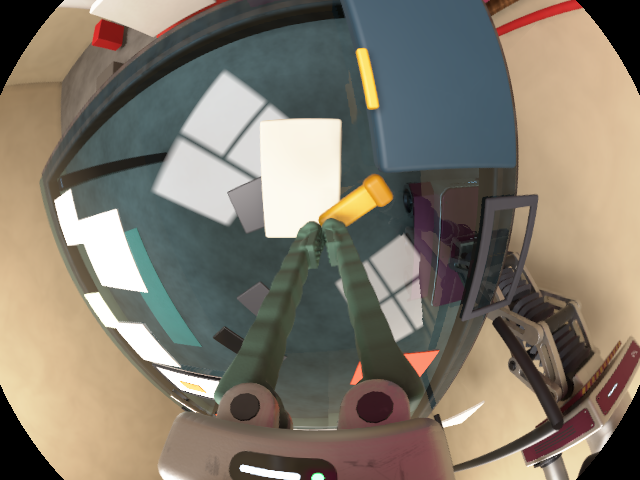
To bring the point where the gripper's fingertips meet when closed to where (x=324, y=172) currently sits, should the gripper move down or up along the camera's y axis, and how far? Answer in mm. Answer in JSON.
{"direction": "up", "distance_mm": 70}

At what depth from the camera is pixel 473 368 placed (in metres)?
1.13

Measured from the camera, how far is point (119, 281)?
1.051 feet

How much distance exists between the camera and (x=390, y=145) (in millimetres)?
167

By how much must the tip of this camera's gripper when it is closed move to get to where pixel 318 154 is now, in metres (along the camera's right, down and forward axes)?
(-0.004, -0.088, 0.042)

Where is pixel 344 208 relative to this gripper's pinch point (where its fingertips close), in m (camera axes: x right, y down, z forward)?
(0.018, -0.023, 0.006)

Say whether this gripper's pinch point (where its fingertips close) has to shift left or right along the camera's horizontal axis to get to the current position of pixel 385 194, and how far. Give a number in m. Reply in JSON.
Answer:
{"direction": "right", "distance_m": 0.052}

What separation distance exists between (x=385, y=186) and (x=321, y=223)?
0.06m

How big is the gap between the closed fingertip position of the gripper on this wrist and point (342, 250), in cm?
5.0

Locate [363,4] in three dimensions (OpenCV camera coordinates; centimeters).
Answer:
(4.1, -22.0, 10.5)

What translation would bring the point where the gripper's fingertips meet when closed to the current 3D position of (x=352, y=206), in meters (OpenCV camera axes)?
(0.025, -0.025, 0.005)

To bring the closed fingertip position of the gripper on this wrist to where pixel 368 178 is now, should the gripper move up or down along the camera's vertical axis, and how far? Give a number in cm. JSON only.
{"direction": "up", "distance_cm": 4.8}

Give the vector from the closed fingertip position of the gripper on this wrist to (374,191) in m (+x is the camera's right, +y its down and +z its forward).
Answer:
(0.042, -0.036, -0.005)

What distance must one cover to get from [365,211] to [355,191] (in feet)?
0.06

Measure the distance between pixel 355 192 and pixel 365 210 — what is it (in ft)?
0.06

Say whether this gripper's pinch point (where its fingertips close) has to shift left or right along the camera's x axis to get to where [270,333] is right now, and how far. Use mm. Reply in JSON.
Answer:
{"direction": "left", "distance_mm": 21}

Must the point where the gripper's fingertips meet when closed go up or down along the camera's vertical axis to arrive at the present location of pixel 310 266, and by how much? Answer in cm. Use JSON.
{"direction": "down", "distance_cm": 2.2}

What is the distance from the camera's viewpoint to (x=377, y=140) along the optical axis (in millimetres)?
169

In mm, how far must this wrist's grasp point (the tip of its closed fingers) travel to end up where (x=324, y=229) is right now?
13

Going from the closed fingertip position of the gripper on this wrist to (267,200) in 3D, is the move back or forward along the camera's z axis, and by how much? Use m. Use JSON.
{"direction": "forward", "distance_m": 0.062}
